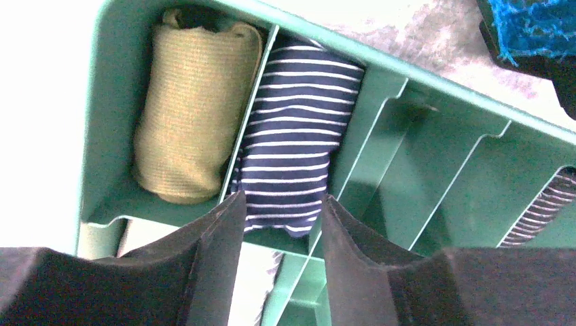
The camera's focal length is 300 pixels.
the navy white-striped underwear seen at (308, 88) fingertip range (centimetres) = 5.8
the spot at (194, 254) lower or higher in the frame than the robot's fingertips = lower
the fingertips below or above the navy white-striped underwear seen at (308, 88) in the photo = below
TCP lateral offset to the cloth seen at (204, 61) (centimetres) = left 3.4
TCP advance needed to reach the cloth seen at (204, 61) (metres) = 0.037
